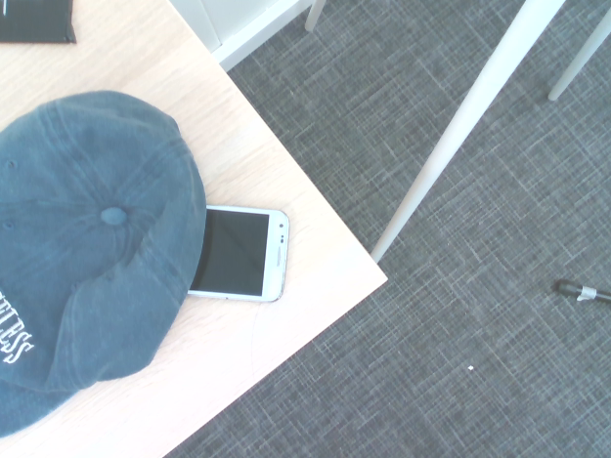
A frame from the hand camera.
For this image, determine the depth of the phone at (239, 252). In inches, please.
Depth: 16.9 inches.
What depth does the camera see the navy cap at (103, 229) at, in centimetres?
Around 40.7 centimetres.
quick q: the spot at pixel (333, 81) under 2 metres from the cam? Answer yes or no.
yes
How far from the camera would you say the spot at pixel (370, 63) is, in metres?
The depth is 1.246 metres.
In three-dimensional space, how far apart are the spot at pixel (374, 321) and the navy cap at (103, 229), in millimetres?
approx 849 millimetres
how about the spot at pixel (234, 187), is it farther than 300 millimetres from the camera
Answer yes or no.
yes
